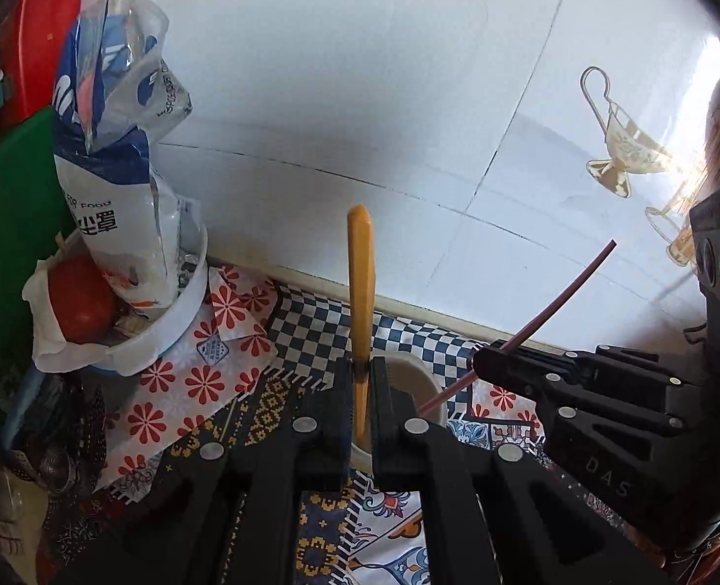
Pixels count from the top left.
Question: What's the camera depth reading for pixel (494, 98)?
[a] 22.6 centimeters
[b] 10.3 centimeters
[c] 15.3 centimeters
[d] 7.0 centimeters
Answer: c

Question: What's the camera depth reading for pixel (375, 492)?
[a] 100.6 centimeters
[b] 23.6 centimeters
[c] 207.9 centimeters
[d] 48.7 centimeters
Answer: b

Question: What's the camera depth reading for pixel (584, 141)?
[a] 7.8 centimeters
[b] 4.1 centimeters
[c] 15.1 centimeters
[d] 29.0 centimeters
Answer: c

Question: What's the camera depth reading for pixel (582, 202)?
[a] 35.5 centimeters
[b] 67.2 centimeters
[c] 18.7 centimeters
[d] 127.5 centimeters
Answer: c

